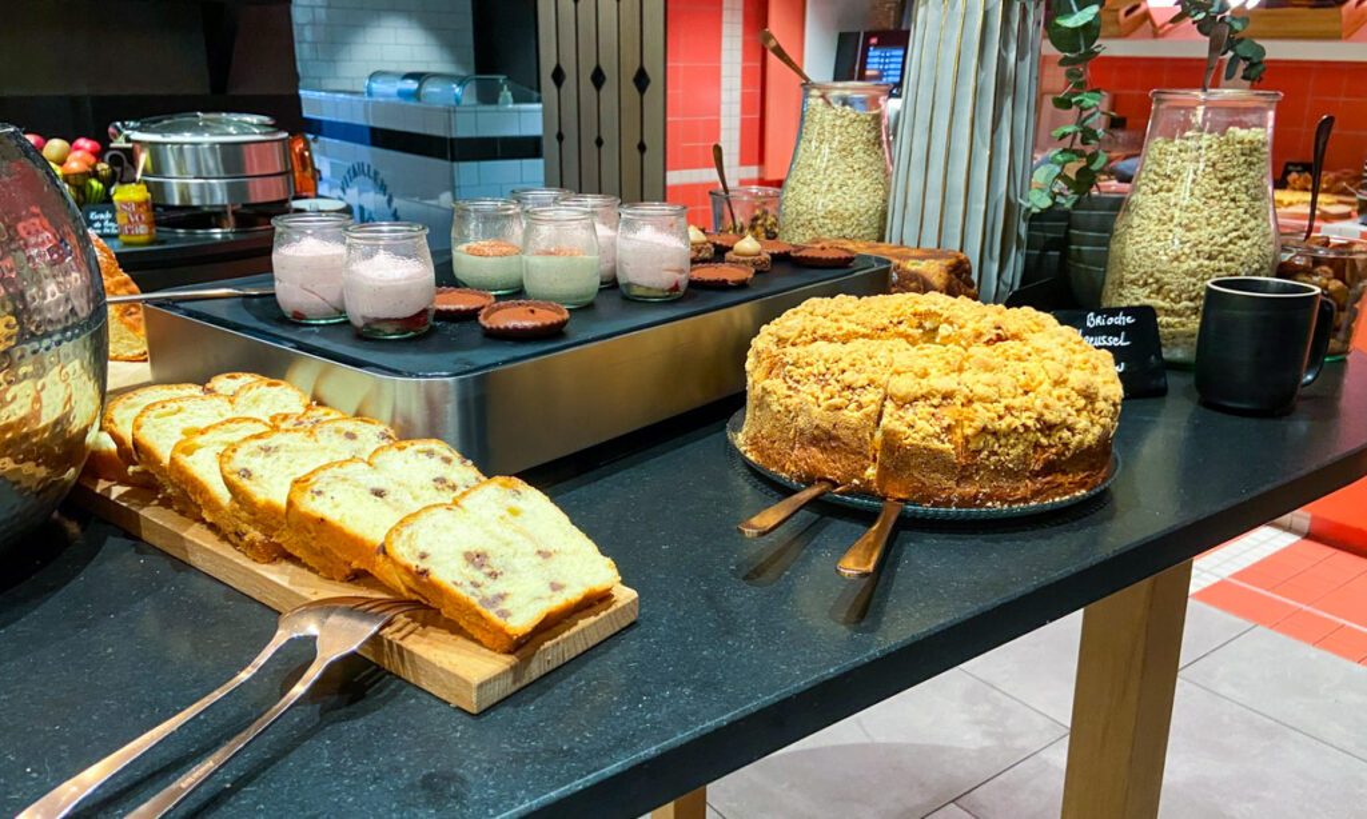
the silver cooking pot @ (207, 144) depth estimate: 103 inches
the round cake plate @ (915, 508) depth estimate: 46 inches
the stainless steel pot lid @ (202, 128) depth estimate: 105 inches
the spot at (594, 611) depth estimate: 40 inches
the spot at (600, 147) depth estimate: 143 inches
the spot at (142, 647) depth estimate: 39 inches
